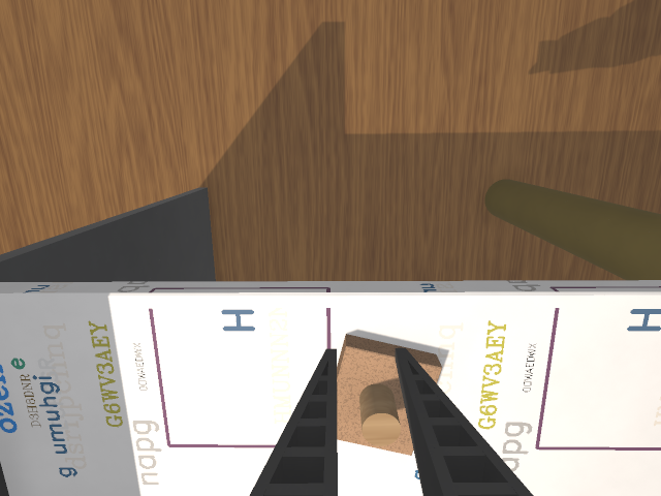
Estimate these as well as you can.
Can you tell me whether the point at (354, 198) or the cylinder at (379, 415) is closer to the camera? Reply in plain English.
From the camera's viewpoint, the closer of the point at (354, 198) and the cylinder at (379, 415) is the cylinder at (379, 415).
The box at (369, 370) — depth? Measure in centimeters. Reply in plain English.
Looking through the camera, the box at (369, 370) is about 30 centimeters away.
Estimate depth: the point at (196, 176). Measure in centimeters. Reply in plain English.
The estimated depth of the point at (196, 176) from the camera is 94 centimeters.
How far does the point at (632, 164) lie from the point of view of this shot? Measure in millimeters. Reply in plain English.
The range from the camera to the point at (632, 164) is 916 millimeters.
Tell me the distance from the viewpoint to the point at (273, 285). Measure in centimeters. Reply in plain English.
The point at (273, 285) lies at roughly 33 centimeters from the camera.
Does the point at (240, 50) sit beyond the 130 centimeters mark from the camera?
no
